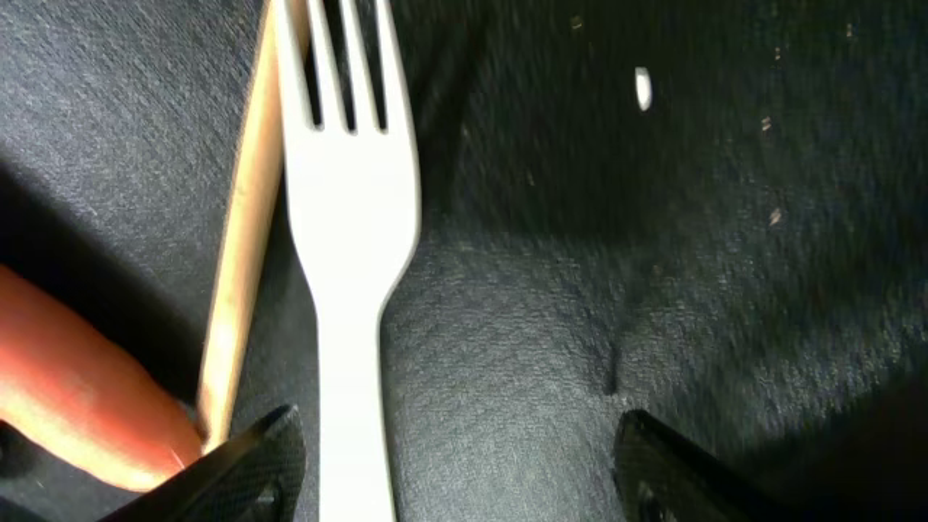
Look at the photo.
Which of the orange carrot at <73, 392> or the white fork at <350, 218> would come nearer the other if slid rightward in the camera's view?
the orange carrot
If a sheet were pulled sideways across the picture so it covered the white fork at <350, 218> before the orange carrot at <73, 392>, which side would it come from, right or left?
right
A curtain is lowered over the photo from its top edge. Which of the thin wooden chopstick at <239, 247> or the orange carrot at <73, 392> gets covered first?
the thin wooden chopstick
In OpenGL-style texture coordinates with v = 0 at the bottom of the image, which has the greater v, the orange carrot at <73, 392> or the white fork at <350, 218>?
the white fork
